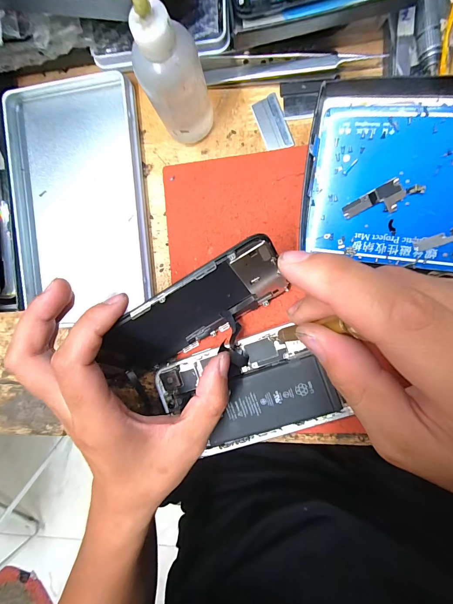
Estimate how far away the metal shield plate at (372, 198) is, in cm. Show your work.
Edges: (346, 219), (403, 188)
Real size ≈ 4.0 cm
Size in pixels = √((403 − 346)² + (219 − 188)²) = 65 px
Focal length ≈ 300 px
Depth = focal length × real size / size in pixels = 300 × 4.0 / 65 = 18.5 cm
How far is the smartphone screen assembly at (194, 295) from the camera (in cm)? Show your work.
Edges: (99, 363), (277, 252)
Real size ≈ 13.7 cm
Size in pixels = √((277 − 99)² + (363 − 252)²) = 210 px
Depth = focal length × real size / size in pixels = 300 × 13.7 / 210 = 19.6 cm
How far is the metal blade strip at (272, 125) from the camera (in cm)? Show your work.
Edges: (262, 99), (281, 149)
Real size ≈ 3.8 cm
Size in pixels = √((281 − 262)² + (149 − 99)²) = 53 px
Depth = focal length × real size / size in pixels = 300 × 3.8 / 53 = 21.5 cm
